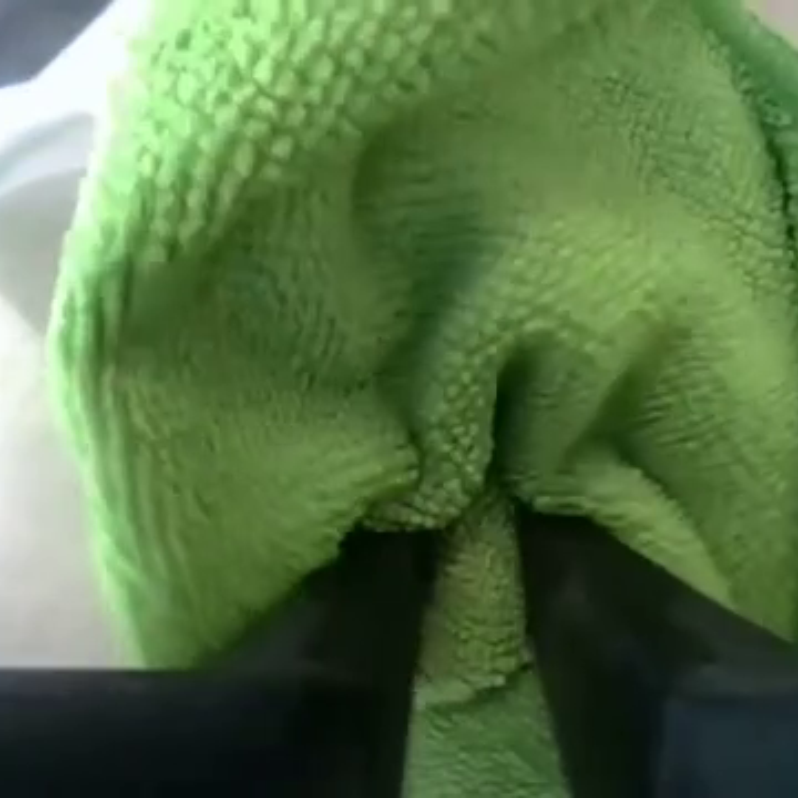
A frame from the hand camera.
Estimate the straight-line distance from the gripper tips to the lime green towel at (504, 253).
Answer:
approximately 4.3 cm
